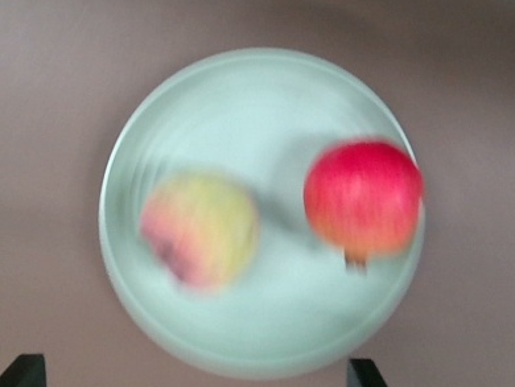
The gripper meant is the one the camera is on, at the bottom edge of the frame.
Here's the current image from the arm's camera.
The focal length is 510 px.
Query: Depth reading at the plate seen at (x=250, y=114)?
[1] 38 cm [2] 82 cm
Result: [1]
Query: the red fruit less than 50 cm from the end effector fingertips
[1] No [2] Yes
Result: [2]
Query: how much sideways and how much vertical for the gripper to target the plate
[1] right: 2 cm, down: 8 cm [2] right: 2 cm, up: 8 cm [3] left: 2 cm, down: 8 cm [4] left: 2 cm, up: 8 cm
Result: [2]
